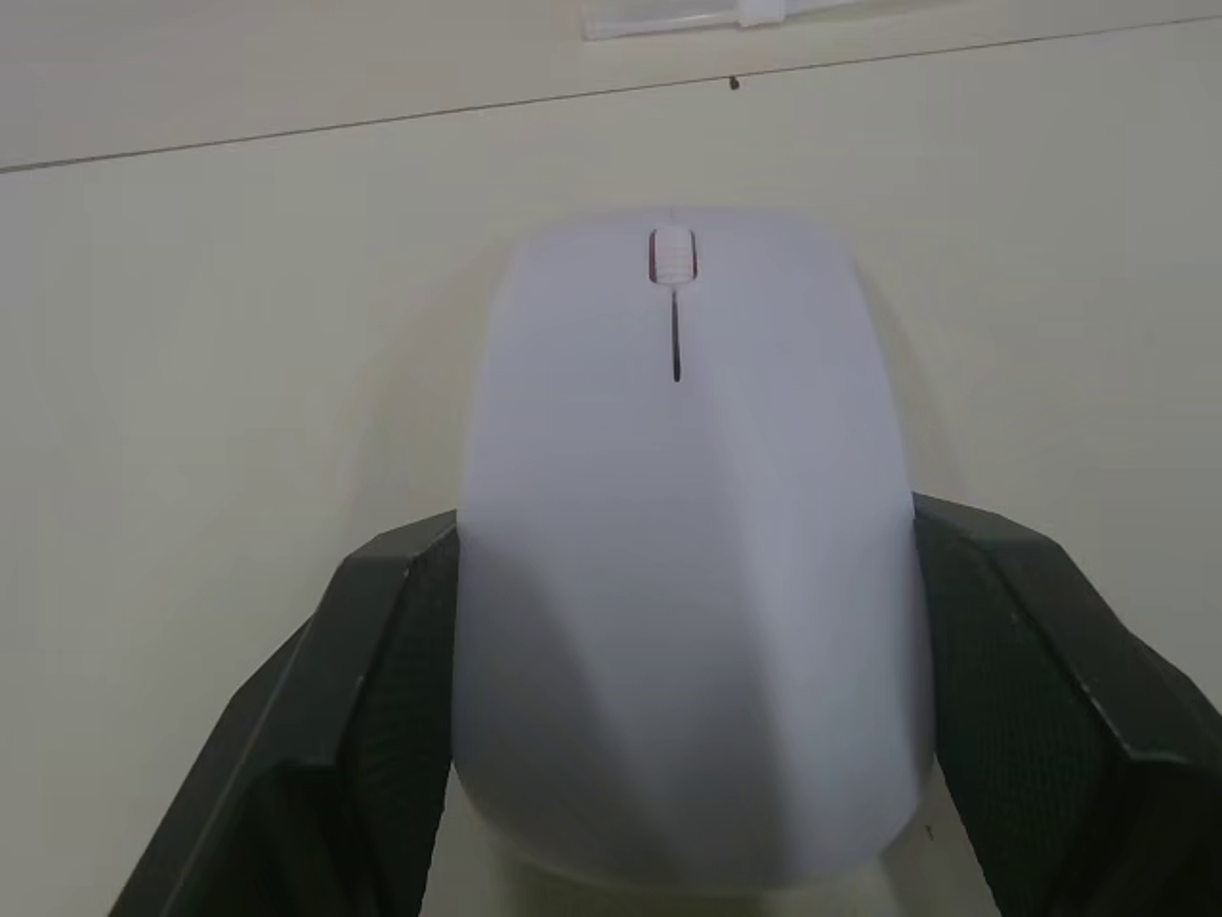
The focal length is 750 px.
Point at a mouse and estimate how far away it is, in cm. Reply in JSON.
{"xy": [694, 707], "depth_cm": 7.6}
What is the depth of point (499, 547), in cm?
8.6
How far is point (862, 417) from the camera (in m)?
0.10
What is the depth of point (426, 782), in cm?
7.2
